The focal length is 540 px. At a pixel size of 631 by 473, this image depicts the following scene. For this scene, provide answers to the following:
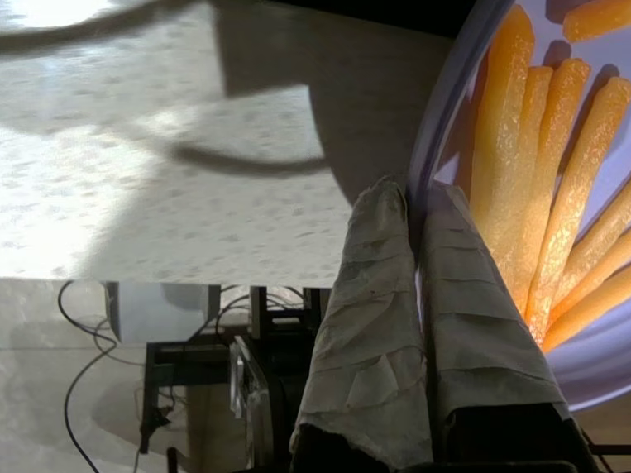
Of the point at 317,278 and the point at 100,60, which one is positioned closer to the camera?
the point at 100,60

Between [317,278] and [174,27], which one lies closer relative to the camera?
[174,27]

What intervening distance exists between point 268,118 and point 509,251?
8.7 cm

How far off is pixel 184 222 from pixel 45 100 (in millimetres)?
54

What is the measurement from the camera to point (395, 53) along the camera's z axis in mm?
160

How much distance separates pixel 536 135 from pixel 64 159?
5.60 inches

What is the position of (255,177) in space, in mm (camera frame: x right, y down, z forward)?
(-19, -20, 179)

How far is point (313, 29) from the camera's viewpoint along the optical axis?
15.3cm

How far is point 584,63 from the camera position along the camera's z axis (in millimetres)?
158

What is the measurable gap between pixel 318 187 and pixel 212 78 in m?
0.050

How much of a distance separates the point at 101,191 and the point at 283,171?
0.057 m

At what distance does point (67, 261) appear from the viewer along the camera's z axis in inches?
7.36

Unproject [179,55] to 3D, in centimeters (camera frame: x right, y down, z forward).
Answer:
(-3.7, -5.0, 15.2)

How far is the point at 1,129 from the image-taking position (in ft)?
0.516

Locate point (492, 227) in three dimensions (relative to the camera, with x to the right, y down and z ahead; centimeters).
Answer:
(5.5, -0.3, 16.1)

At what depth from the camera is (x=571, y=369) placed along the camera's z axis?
20.1 cm

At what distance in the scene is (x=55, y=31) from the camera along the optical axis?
144 mm

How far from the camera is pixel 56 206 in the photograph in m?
0.174

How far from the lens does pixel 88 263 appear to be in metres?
0.189
